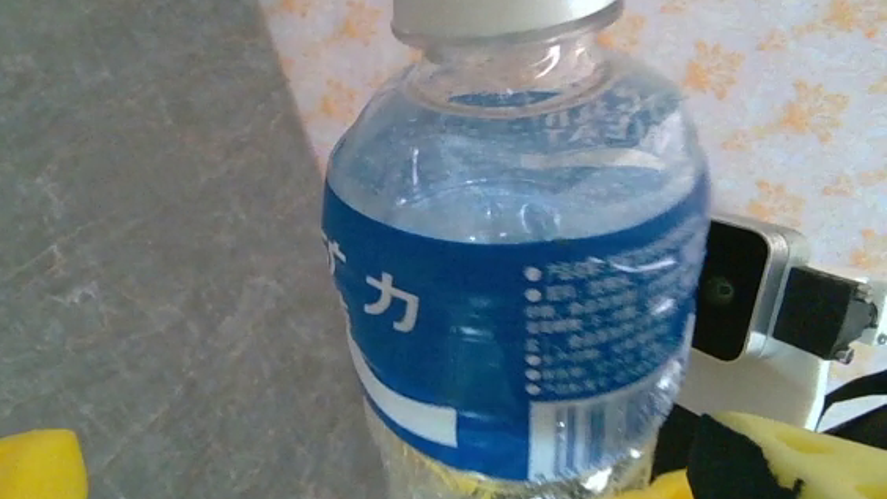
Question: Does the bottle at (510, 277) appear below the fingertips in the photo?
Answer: no

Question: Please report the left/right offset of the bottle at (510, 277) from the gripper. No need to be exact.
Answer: right 16 millimeters

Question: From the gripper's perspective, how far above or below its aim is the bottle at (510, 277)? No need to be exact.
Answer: up 31 millimeters

